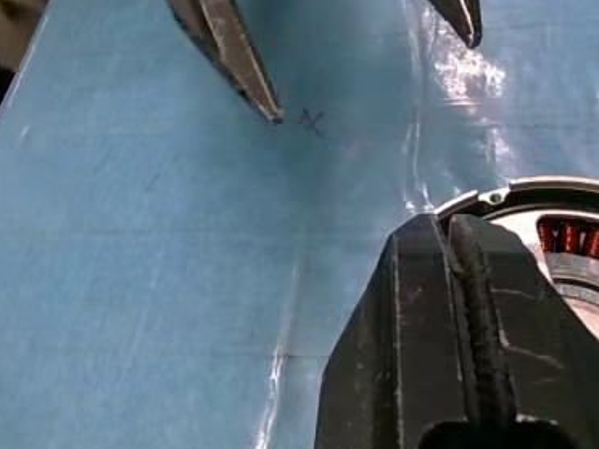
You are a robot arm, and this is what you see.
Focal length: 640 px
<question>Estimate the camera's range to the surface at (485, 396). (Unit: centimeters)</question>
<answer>Approx. 6.1 centimeters.</answer>
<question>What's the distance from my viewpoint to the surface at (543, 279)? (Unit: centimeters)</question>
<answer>Approx. 7.3 centimeters.</answer>
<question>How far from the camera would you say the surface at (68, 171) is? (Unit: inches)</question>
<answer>Approx. 8.9 inches.</answer>
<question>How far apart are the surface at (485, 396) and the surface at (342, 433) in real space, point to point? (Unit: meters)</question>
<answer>Approx. 0.014 meters.</answer>
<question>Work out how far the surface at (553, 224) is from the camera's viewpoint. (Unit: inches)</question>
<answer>Approx. 5.8 inches.</answer>
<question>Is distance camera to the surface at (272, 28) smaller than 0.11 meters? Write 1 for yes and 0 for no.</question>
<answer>0</answer>
